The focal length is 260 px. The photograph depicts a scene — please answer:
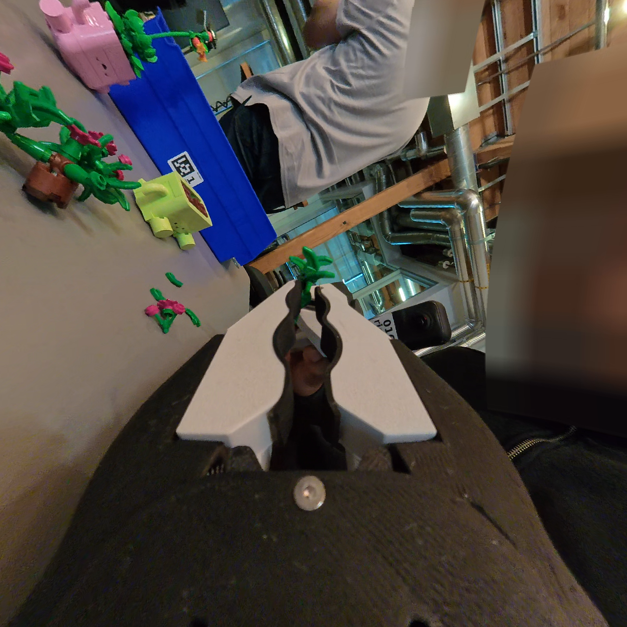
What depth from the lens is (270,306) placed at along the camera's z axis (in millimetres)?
112

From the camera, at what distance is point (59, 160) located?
4.83 inches

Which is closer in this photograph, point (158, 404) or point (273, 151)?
point (158, 404)

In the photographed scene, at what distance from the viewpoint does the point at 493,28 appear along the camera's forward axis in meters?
2.401

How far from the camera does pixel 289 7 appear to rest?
407.8 cm

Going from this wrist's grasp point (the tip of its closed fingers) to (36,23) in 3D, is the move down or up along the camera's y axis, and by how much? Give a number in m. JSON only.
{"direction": "up", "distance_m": 0.238}

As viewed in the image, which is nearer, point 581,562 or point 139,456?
point 139,456

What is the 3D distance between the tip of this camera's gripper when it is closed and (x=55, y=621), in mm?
134

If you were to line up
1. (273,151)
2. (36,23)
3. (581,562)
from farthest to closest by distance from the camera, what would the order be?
(273,151) > (36,23) > (581,562)

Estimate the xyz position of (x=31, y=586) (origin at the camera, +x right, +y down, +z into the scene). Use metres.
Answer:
(-0.069, 0.067, 0.064)

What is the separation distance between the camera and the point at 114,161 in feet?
0.789

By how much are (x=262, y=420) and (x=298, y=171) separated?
2.591ft

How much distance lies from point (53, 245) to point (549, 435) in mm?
394

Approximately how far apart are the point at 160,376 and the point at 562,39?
10.871ft

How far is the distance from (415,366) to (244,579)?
6.6cm

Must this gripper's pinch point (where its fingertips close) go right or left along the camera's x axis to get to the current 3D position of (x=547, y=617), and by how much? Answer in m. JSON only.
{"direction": "right", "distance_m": 0.033}

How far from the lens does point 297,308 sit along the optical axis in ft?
0.398

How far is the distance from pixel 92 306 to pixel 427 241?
156.09 inches

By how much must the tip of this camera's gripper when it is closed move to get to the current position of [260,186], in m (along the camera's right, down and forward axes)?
(-0.158, -0.362, 0.631)

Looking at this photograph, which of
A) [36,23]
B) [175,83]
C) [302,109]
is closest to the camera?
[36,23]

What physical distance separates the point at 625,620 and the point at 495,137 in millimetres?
3840

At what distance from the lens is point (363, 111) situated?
2.097 ft

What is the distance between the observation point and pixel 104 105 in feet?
0.944

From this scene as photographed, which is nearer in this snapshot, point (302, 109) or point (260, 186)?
point (302, 109)

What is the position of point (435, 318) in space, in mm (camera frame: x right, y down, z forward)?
(120, 5, 257)

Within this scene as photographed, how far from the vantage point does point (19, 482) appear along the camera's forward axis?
7.2cm

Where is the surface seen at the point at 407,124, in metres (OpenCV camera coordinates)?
(0.247, -0.498, 0.693)
